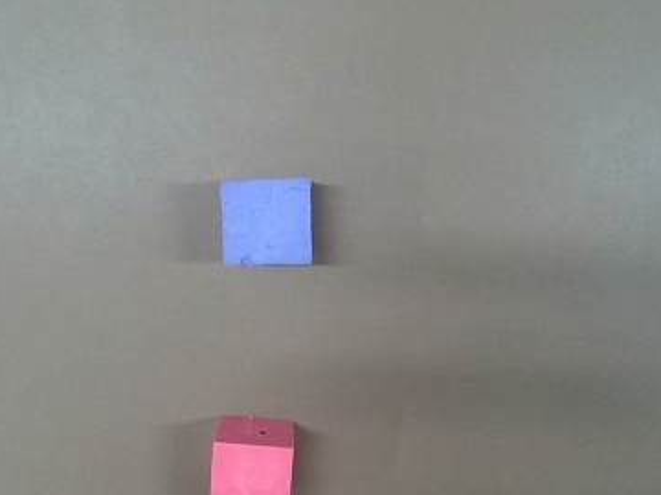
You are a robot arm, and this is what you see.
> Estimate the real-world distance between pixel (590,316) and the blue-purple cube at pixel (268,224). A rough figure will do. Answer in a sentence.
The actual distance between pixel (590,316) and the blue-purple cube at pixel (268,224) is close to 0.27 metres.
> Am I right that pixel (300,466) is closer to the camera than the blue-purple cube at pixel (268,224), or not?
No
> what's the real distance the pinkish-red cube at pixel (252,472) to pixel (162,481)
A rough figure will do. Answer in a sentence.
Taking depth into account, the pinkish-red cube at pixel (252,472) and pixel (162,481) are 0.10 metres apart.
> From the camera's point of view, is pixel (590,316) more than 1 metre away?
No
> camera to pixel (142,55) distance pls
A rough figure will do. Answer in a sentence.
Pixel (142,55) is at a depth of 0.54 metres.
